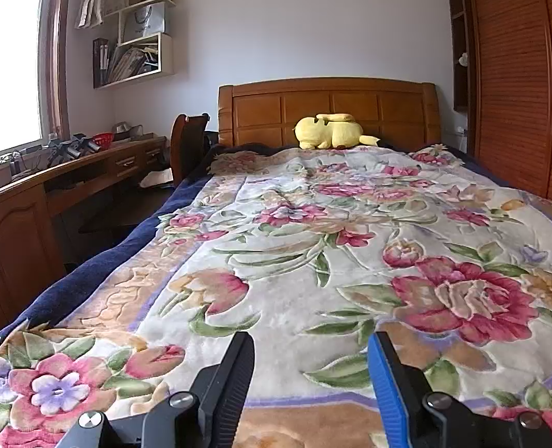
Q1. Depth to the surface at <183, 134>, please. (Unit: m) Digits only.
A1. 1.382

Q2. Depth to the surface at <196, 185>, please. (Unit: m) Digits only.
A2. 1.345

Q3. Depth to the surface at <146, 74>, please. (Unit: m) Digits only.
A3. 1.893

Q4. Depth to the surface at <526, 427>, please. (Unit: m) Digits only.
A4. 0.049

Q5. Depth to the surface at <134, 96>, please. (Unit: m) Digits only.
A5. 2.120

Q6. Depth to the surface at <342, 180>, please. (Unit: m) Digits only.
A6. 1.303

